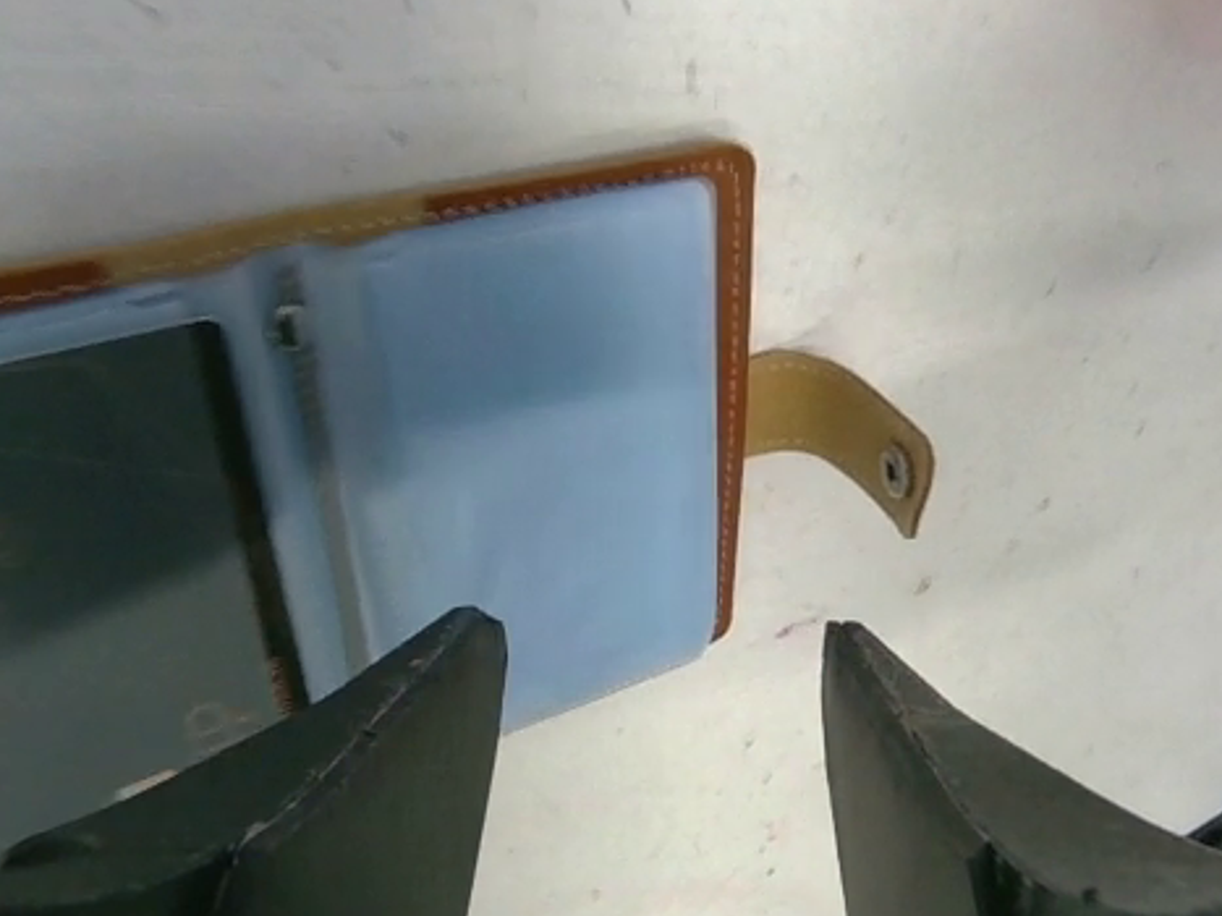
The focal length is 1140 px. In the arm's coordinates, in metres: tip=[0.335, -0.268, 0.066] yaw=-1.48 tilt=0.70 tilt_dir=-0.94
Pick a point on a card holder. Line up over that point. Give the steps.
Card holder: at (27, 516)
Where the gripper would land: (477, 476)
Offset right in the image: about -0.063 m
Offset up in the image: about 0.017 m (as if seen from straight overhead; perspective puts the point's pixel below the landing spot)
Image right, in the arm's axes = (cos(yaw), sin(yaw)) = (cos(-1.48), sin(-1.48)) = (0.091, -0.996)
Image up, in the arm's axes = (-sin(yaw), cos(yaw)) = (0.996, 0.091)
Move = offset right * image right + offset up * image up = -0.063 * (0.091, -0.996) + 0.017 * (0.996, 0.091) = (0.011, 0.064) m
Target = tip + move = (0.335, -0.268) + (0.011, 0.064) = (0.346, -0.204) m
Distance to move = sqrt(0.011^2 + 0.064^2) = 0.065 m
Already lined up (within 0.02 m)? 0.065 >= 0.02, so no
